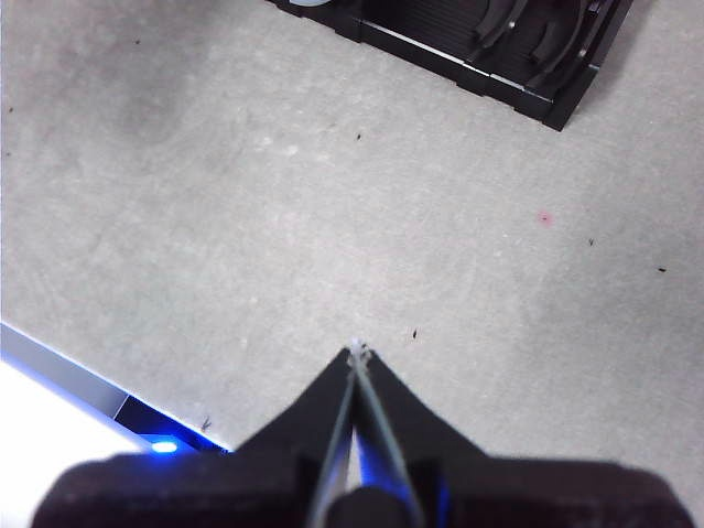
pixel (616, 306) observed depth (inches): 14.1
pixel (585, 283) observed depth (inches): 14.3
pixel (95, 176) observed depth (inches): 16.2
pixel (130, 355) observed depth (inches): 14.7
pixel (325, 278) observed depth (inches): 14.9
